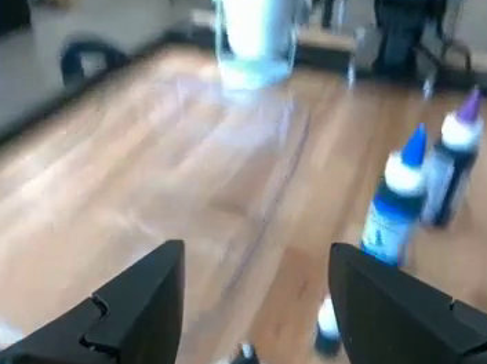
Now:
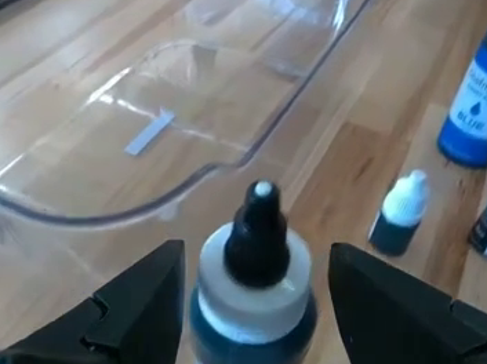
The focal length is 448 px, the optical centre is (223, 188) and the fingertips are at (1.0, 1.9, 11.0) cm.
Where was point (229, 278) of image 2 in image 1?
out of view
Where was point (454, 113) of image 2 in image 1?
[365, 237]
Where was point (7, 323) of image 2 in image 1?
out of view
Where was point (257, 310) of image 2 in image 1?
out of view
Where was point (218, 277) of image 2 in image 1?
out of view
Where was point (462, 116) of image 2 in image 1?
[370, 240]
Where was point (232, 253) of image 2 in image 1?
out of view
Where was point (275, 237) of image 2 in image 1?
out of view
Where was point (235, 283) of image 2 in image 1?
out of view
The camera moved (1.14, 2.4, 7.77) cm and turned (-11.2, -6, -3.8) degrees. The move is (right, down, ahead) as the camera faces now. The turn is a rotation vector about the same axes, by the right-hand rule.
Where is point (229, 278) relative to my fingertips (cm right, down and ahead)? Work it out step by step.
Same point in image 1: out of view, so can't triangulate
Depth ≈ 11.0 cm
Right of the camera = (x - centre x) * depth / focal length = (229 - 223) * 11.0 / 448 = 0.1 cm
Down from the camera = (y - centre y) * depth / focal length = (278 - 188) * 11.0 / 448 = 2.2 cm
From the fingertips = (right, down, depth) - fingertips = (0.1, 2.2, 11.0) - (1.0, 1.9, 11.0) = (-0.9, 0.3, 0.0) cm
Between the fingers? yes
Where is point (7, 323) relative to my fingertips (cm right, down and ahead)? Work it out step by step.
Same point in image 1: out of view, so can't triangulate
Depth ≈ 19.2 cm
Right of the camera = (x - centre x) * depth / focal length = (7 - 223) * 19.2 / 448 = -9.3 cm
Down from the camera = (y - centre y) * depth / focal length = (323 - 188) * 19.2 / 448 = 5.8 cm
From the fingertips = (right, down, depth) - fingertips = (-9.3, 5.8, 19.2) - (1.0, 1.9, 11.0) = (-10.3, 3.9, 8.2) cm
Between the fingers? no
